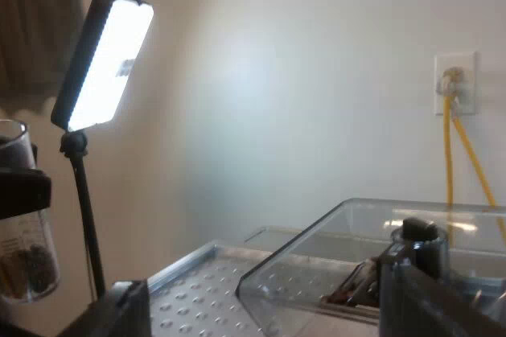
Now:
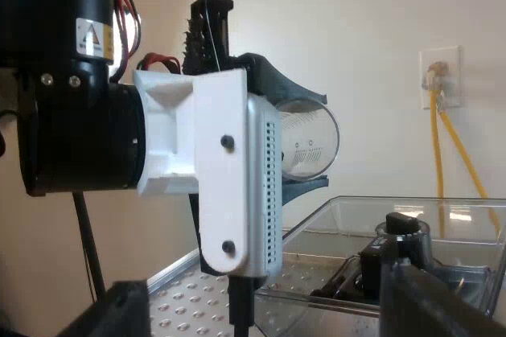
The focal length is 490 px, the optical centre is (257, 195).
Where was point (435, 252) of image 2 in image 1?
[453, 262]
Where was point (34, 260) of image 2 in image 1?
hidden
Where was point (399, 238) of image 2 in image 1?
[416, 245]
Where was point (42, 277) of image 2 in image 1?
hidden
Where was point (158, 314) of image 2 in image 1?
[159, 314]
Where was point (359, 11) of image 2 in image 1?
[374, 14]
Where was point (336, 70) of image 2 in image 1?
[349, 73]
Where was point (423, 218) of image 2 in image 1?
[440, 225]
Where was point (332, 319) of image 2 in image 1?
[344, 329]
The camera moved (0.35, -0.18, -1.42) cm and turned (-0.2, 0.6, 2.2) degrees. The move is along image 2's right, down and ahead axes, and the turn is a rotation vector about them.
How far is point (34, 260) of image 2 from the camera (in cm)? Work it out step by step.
In image 1: hidden, so can't triangulate
Estimated depth ~ 202.9 cm
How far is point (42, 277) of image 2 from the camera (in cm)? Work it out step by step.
In image 1: hidden, so can't triangulate
Estimated depth ~ 204.0 cm
